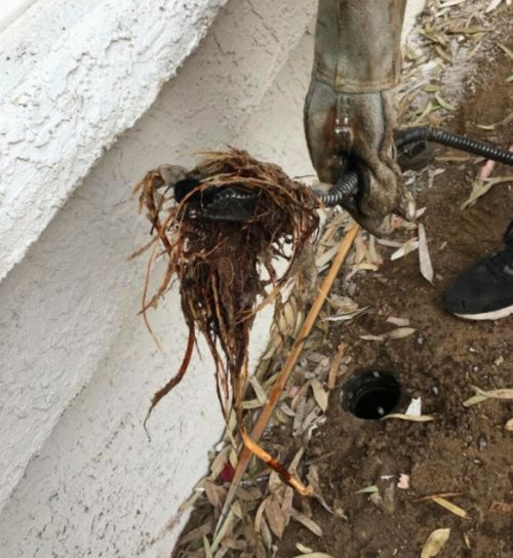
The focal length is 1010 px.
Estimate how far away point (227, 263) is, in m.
1.192
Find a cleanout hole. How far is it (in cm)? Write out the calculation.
Pixel: (370, 395)
Opposite edges: (342, 401), (400, 388)
Size in pixels = √((400 - 342)² + (401 - 388)²) = 59 px
Real size ≈ 9.8 cm
Distance = focal length × real size / size in pixels = 1010 × 9.8 / 59 = 167.8 cm
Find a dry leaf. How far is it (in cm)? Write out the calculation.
Pixel: (425, 255)
Opposite edges: (420, 224), (431, 283)
Size in pixels = √((431 - 420)² + (283 - 224)²) = 60 px
Real size ≈ 10.4 cm
Distance = focal length × real size / size in pixels = 1010 × 10.4 / 60 = 175.1 cm
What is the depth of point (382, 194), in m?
1.282
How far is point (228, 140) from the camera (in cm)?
149.4
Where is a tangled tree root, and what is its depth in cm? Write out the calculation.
Pixel: (231, 266)
Opposite edges: (231, 149), (243, 441)
Size in pixels = √((243 - 231)² + (441 - 149)²) = 292 px
Real size ≈ 34.6 cm
Distance = focal length × real size / size in pixels = 1010 × 34.6 / 292 = 119.7 cm
